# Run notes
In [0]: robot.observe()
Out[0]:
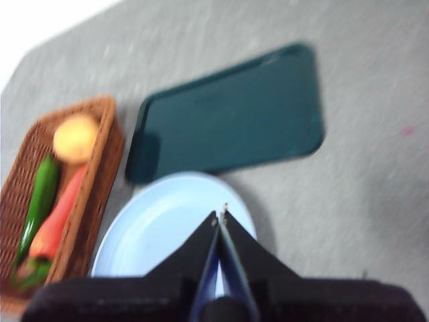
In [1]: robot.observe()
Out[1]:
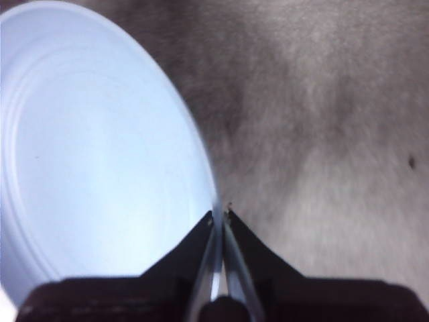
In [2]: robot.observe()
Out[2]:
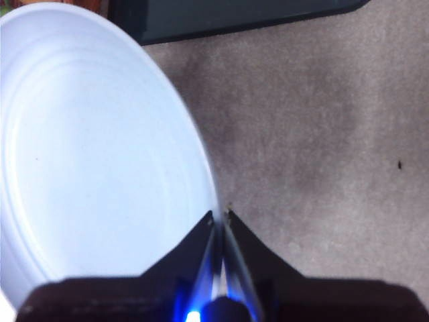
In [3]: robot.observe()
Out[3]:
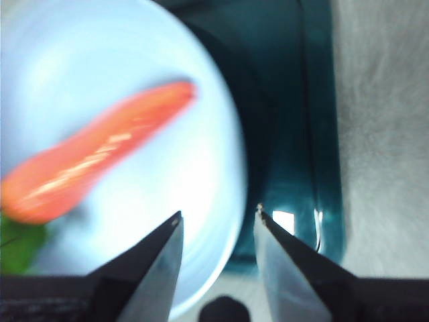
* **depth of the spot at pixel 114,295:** 6 centimeters
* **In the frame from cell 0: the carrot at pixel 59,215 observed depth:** 38 centimeters
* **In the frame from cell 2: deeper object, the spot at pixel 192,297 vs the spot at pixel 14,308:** the spot at pixel 14,308
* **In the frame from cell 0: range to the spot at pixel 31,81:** 78 centimeters
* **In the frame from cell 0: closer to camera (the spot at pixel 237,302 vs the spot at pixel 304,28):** the spot at pixel 237,302
